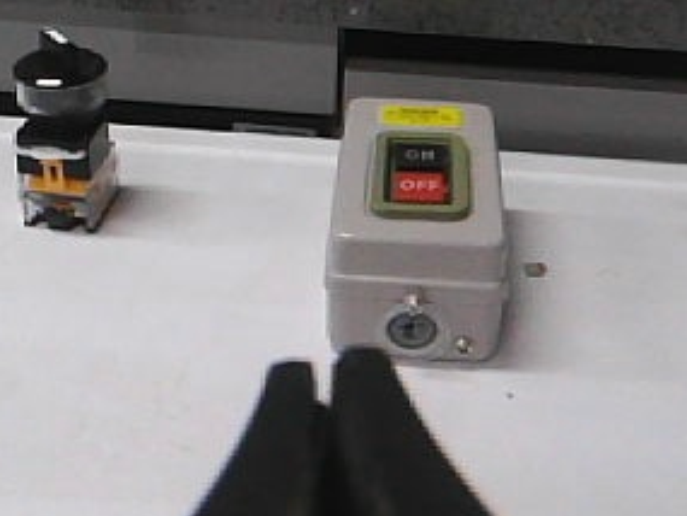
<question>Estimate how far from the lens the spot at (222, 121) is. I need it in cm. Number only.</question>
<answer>51.9</answer>
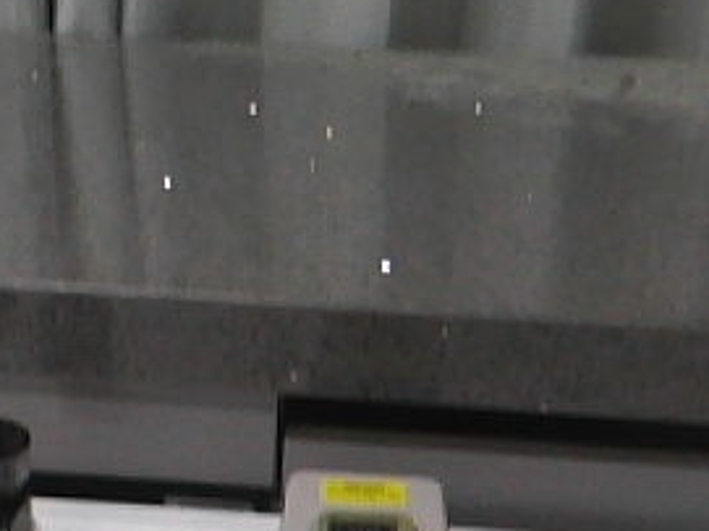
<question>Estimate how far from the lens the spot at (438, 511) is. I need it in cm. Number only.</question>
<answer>42.2</answer>
